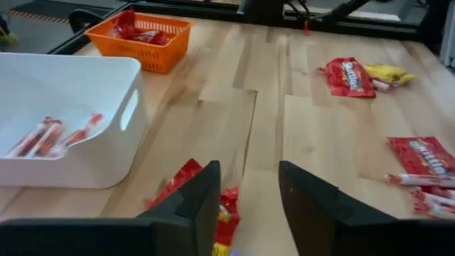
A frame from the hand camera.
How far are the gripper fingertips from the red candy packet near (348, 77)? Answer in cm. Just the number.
35.6
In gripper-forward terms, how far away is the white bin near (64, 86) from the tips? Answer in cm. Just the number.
20.3
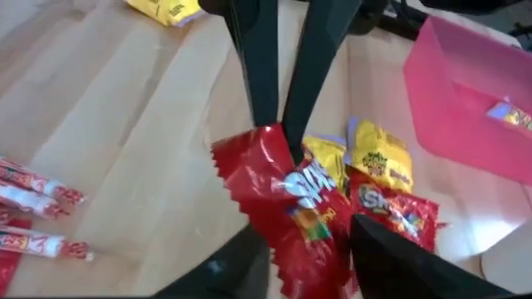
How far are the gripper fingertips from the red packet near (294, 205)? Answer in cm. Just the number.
2.6
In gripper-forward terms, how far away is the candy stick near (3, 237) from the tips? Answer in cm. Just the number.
5.0
